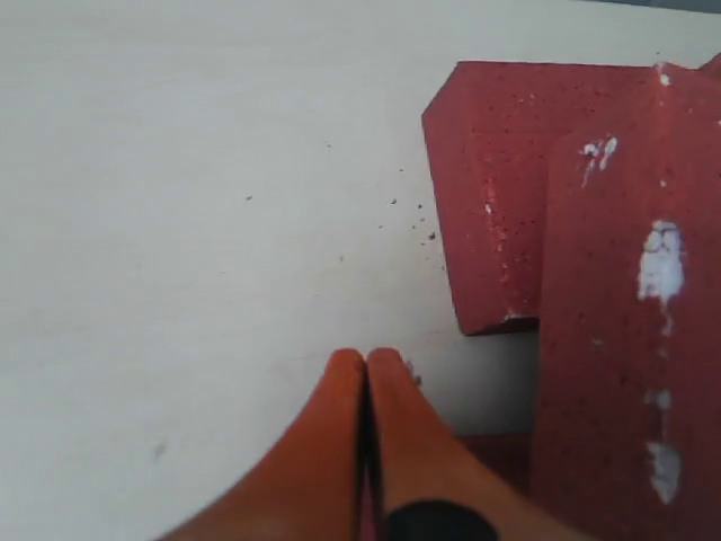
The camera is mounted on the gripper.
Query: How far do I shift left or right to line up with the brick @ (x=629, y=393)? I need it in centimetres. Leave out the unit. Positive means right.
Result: 5.7
